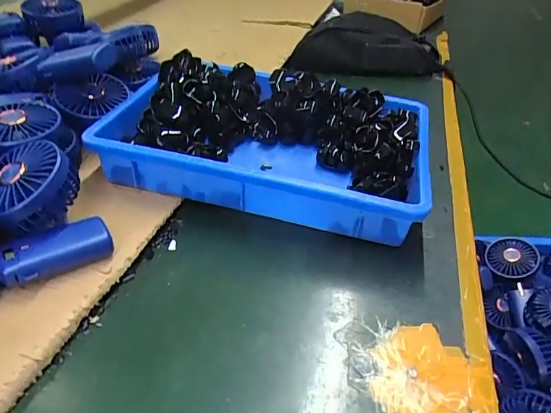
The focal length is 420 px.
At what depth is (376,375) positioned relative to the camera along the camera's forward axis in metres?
0.331

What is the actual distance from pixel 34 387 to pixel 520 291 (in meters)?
0.738

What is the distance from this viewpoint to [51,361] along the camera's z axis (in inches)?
13.31

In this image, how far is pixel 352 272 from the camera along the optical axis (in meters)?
0.420

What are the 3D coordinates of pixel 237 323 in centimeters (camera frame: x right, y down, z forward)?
(-3.4, 10.4, 37.3)

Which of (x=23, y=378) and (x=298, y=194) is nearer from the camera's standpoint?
(x=23, y=378)

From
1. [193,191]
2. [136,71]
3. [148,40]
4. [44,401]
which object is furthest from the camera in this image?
[148,40]

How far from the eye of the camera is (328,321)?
37.2 centimetres

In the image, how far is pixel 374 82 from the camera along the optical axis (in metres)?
0.780

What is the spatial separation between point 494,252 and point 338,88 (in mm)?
462

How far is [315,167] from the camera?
533 mm

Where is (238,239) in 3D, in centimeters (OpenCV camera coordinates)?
(-3.9, 3.5, 45.0)

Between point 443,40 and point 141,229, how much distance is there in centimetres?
82.7

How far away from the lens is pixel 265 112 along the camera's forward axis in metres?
0.566

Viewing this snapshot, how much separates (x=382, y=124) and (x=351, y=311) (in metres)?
0.241

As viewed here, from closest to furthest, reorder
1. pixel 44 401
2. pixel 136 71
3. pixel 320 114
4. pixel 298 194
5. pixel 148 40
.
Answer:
1. pixel 44 401
2. pixel 298 194
3. pixel 320 114
4. pixel 136 71
5. pixel 148 40

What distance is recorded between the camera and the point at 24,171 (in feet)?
1.238

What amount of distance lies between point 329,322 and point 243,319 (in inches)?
2.98

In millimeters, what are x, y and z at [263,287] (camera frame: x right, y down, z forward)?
(-11, 77, 400)

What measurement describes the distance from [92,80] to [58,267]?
0.860ft

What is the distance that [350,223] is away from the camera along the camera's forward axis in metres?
0.429

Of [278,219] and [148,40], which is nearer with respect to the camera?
[278,219]

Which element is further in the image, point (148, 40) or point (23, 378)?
point (148, 40)
